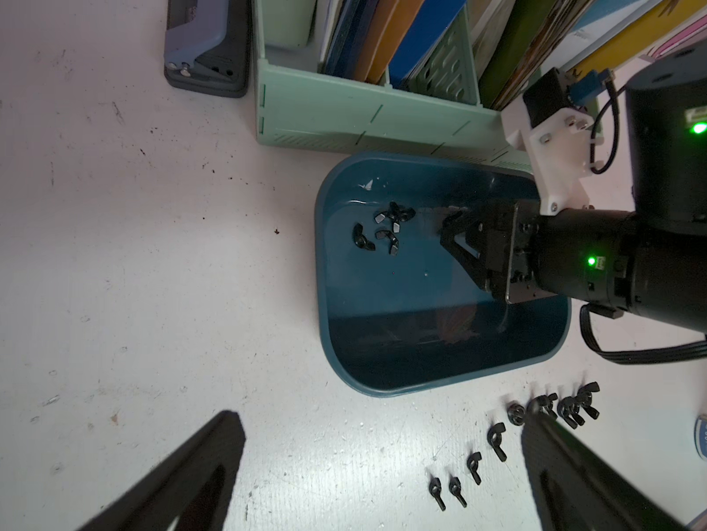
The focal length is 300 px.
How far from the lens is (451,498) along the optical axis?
0.278 m

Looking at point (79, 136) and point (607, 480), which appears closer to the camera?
point (607, 480)

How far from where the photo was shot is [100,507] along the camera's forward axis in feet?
0.673

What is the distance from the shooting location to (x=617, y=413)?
362 millimetres

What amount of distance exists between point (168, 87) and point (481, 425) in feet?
1.306

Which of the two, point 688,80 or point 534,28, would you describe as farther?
point 534,28

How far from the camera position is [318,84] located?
0.187 m

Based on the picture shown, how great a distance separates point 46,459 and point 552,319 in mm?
401

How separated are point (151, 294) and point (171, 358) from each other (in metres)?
0.045

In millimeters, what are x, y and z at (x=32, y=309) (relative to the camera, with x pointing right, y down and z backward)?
(-199, 26, -206)

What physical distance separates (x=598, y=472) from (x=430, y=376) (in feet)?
0.531

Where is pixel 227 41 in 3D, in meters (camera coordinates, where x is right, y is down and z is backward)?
(-0.098, -0.166, -0.243)

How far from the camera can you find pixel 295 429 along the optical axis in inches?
9.60

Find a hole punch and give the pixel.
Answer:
(206,50)

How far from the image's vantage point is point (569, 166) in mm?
190

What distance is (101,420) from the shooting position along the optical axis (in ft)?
0.688

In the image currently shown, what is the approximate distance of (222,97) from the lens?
253mm

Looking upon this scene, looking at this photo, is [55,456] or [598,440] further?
[598,440]
